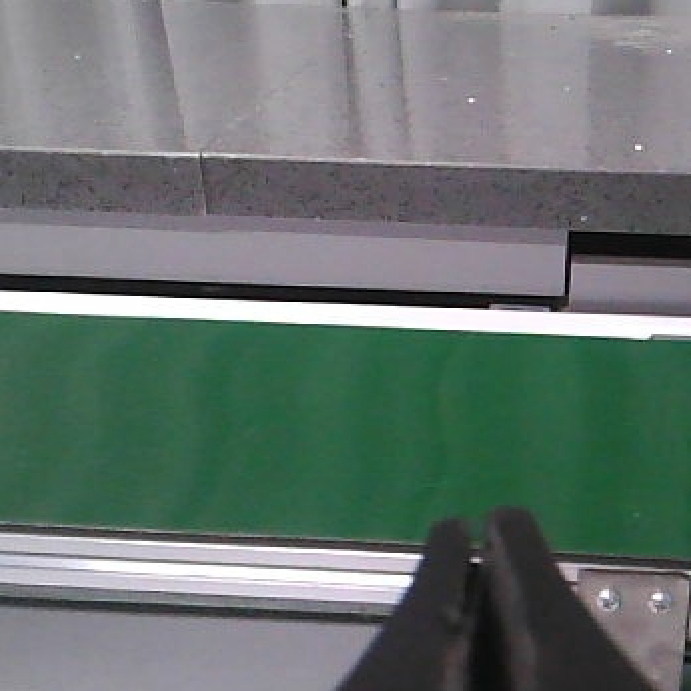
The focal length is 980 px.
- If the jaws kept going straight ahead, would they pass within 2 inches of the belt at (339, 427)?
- no
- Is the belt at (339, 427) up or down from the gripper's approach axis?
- down
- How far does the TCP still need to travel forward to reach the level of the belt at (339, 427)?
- 22.5 centimeters
